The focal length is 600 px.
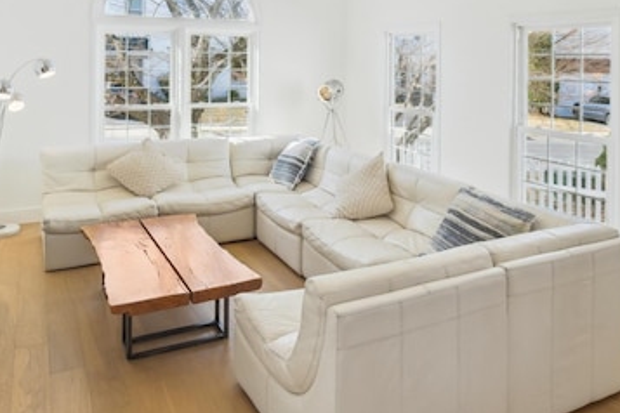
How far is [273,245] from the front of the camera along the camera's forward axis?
5.06m

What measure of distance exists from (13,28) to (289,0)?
9.60 ft

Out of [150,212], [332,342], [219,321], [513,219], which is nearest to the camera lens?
[332,342]

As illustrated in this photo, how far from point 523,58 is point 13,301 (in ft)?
13.5

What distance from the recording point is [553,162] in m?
4.49

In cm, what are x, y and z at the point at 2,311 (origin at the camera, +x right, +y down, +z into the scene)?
(-195, 66, 397)

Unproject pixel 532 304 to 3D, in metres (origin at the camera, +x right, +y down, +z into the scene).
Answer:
(0.92, 0.40, 2.49)

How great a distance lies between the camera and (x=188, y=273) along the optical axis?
3432 mm

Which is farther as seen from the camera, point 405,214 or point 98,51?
point 98,51

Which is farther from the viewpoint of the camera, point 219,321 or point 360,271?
point 219,321

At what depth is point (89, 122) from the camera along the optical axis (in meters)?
6.19

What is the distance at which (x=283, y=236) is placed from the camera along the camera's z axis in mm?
4805

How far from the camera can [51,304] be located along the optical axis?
4.10 m

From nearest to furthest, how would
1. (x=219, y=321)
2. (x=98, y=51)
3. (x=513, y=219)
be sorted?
(x=513, y=219) → (x=219, y=321) → (x=98, y=51)

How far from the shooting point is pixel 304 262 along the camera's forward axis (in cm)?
449

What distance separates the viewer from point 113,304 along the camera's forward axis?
300 cm

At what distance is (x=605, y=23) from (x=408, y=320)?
2.91m

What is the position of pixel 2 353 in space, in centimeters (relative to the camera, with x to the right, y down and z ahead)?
(-167, 79, 342)

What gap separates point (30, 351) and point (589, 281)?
9.59 feet

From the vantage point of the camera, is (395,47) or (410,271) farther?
(395,47)

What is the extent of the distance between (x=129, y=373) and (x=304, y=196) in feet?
8.03

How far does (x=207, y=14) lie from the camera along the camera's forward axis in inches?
261

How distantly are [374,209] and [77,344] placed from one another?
2.19 m
